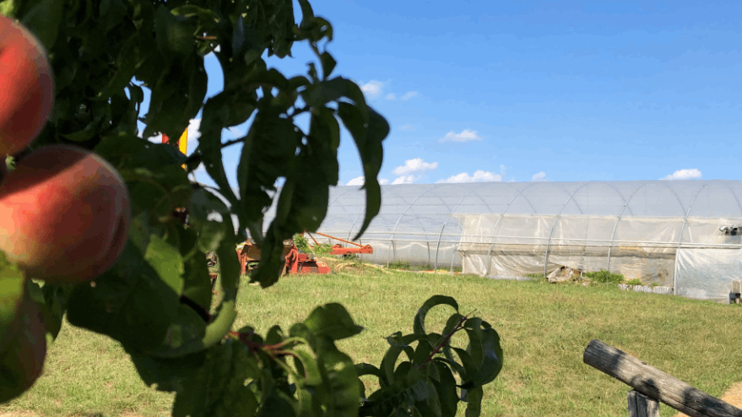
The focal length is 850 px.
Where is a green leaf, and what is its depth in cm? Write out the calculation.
Location: (369, 152)
Edge pixels: (360, 106), (362, 234)
Span in the image = sqrt((362 - 360)^2 + (234 - 106)^2) = 128 px
Real span: about 10.2 cm
Depth = focal length * real span / span in the image = 850 * 10.2 / 128 = 67.7 cm
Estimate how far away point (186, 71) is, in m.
0.849
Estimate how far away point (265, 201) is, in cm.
68.2
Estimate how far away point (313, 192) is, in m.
0.671
